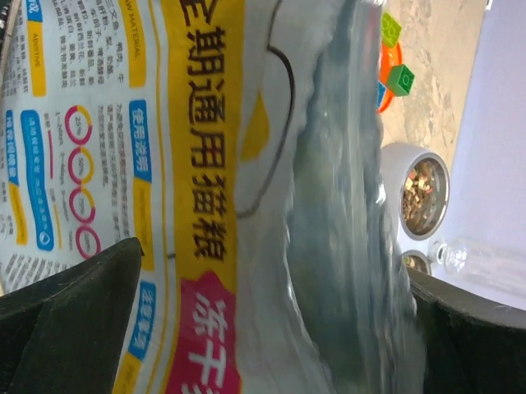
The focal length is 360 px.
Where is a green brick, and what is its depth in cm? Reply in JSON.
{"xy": [400, 80], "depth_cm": 49.3}
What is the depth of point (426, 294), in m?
0.087
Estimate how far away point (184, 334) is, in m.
0.134
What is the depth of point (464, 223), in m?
0.654
